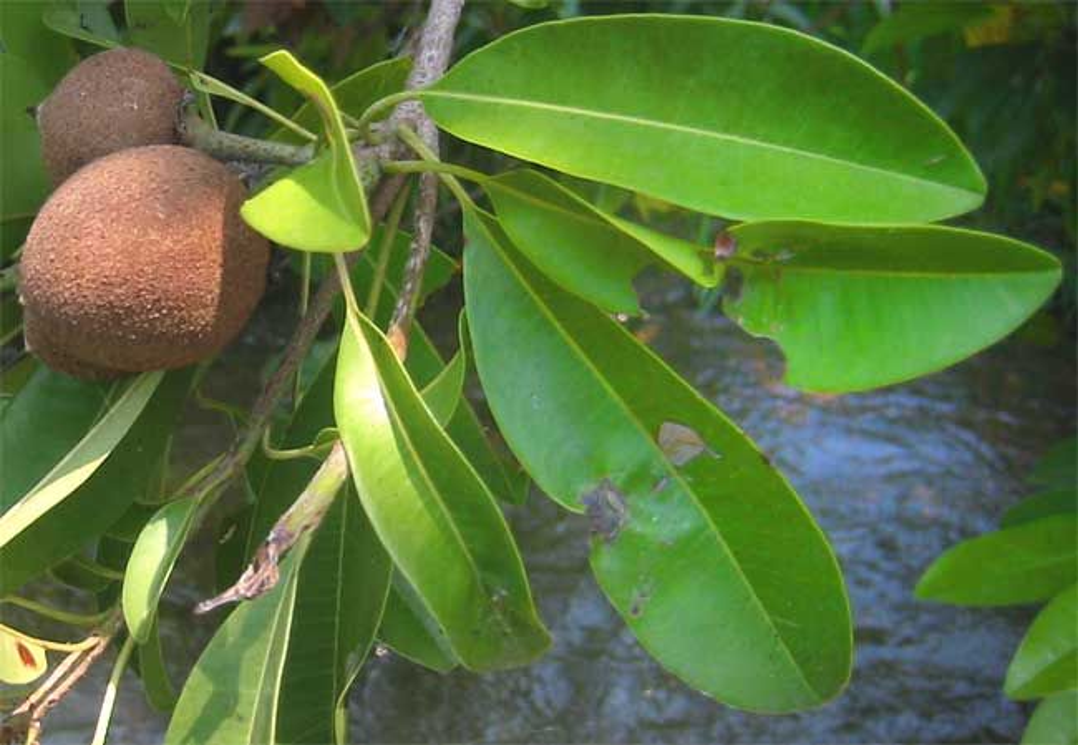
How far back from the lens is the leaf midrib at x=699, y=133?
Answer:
42.2 cm.
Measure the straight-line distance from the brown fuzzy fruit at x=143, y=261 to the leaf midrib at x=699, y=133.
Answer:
12.1 cm.
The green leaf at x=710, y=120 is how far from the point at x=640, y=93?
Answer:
1.6 cm.
